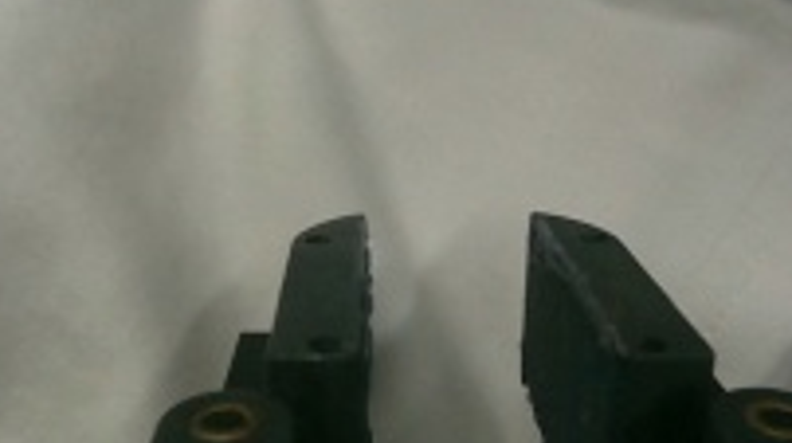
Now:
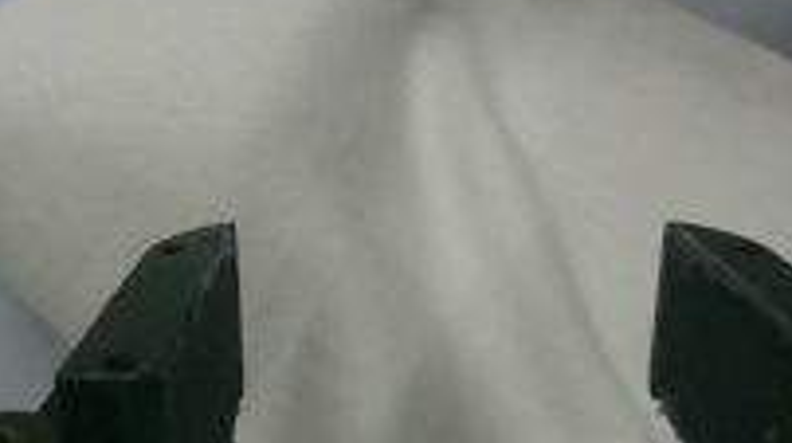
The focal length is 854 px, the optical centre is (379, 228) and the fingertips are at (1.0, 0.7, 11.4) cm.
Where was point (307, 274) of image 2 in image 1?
[41, 244]
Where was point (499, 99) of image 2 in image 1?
[320, 11]
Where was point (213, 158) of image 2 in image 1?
out of view
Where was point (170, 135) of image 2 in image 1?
out of view
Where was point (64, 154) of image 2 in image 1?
out of view
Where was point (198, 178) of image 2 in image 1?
out of view
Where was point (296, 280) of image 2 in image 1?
[28, 252]
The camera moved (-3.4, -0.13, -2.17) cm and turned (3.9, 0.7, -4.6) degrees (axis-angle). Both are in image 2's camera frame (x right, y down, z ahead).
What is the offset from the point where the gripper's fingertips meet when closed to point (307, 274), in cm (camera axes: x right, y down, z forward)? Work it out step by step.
Match in image 1: (41, 244)
Lens distortion: small
Without the rotation = (41, 244) rotated by (-3.9, -0.7, 4.6) degrees = (25, 275)
Shift in x = 25 - 307 = -282 px
Pixels from centre = 25 - 379 = -354 px
Depth = (focal length * move right - pixels from centre * move ahead) / shift = (854 * (-3.4) - (-354) * (-2.17)) / (-282) = (-2903.6 - 768.18) / (-282) = -3671.78 / (-282) = 13.0 cm
Right of the camera = (x - centre x) * depth / focal length = (307 - 379) * 13.0 / 854 = -1.1 cm
Down from the camera = (y - centre y) * depth / focal length = (274 - 228) * 13.0 / 854 = 0.7 cm
Offset = (right, down, depth) - fingertips = (-1.1, 0.7, 13.0) - (1.0, 0.7, 11.4) = (-2.1, 0.0, 1.6) cm
Would the fingertips close on that exact spot? no
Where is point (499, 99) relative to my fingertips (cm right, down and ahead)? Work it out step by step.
Match in image 1: (320, 11)
Lens distortion: small
Without the rotation = (320, 11) rotated by (-3.9, -0.7, 4.6) degrees = (326, 67)
Shift in x = 326 - 499 = -173 px
Pixels from centre = 326 - 379 = -53 px
Depth = (focal length * move right - pixels from centre * move ahead) / shift = (854 * (-3.4) - (-53) * (-2.17)) / (-173) = (-2903.6 - 115.01) / (-173) = -3018.61 / (-173) = 17.4 cm
Right of the camera = (x - centre x) * depth / focal length = (499 - 379) * 17.4 / 854 = 2.4 cm
Down from the camera = (y - centre y) * depth / focal length = (99 - 228) * 17.4 / 854 = -2.6 cm
Offset = (right, down, depth) - fingertips = (2.4, -2.6, 17.4) - (1.0, 0.7, 11.4) = (1.4, -3.3, 6.0) cm
Would the fingertips close on that exact spot? no
